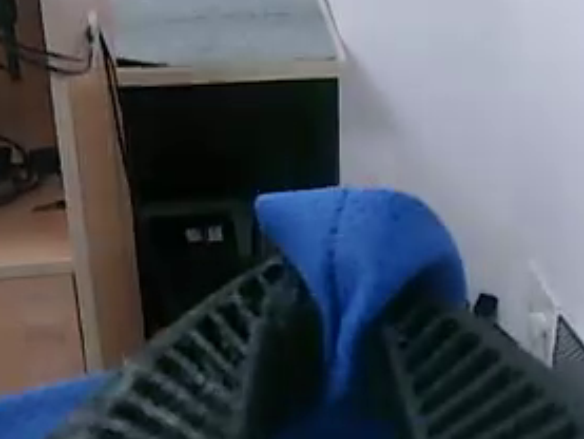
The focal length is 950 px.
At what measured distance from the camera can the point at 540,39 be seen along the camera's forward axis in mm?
1069

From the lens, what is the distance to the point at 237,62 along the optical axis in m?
1.073

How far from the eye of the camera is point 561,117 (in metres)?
1.031

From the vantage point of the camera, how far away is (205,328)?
0.373 feet

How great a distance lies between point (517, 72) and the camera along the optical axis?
1.163 metres

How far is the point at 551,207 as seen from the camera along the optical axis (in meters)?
1.088

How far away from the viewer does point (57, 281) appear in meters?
0.930
